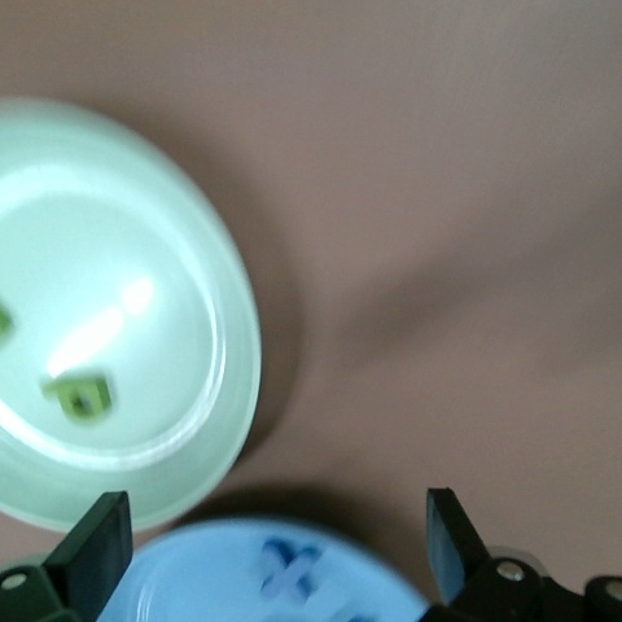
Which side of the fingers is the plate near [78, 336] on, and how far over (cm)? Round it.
left 10 cm

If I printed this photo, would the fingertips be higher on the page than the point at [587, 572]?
yes

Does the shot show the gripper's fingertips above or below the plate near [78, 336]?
below

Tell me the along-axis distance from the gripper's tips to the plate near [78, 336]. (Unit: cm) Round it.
7 cm

